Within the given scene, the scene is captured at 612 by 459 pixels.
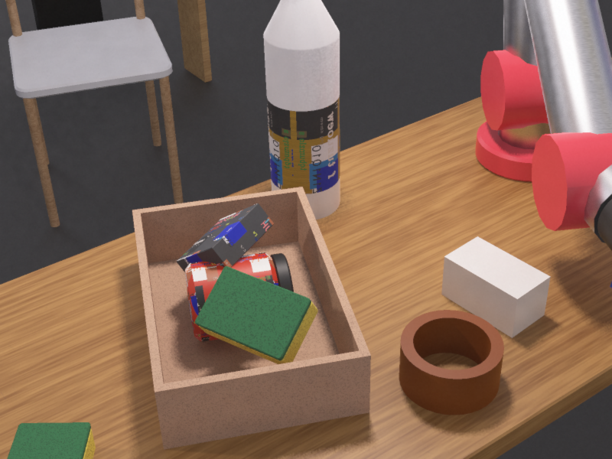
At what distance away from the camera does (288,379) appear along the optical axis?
0.866 meters

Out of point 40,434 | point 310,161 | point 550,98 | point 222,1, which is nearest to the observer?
point 40,434

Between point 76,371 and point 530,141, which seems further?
point 530,141

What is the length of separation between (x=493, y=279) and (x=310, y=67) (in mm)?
314

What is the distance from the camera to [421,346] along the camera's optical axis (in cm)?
96.3

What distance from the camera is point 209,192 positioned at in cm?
297.6

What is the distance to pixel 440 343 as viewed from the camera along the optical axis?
3.192ft

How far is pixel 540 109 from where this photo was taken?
120.0 cm

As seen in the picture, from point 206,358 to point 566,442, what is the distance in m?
1.357

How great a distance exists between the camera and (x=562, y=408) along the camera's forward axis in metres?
0.935

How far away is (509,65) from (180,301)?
510 mm

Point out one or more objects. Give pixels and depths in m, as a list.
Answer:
- sponge [257, 316]: 0.899 m
- box [229, 238]: 0.972 m

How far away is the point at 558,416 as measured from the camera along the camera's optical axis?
0.939 metres

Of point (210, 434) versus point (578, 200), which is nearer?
point (210, 434)

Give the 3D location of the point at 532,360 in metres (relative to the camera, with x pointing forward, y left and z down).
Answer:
(0.968, -0.233, 0.135)

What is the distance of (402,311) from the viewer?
1036 mm

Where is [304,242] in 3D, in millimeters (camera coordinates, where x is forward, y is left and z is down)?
(1103, 2, 15)

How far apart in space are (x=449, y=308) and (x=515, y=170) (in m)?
0.285
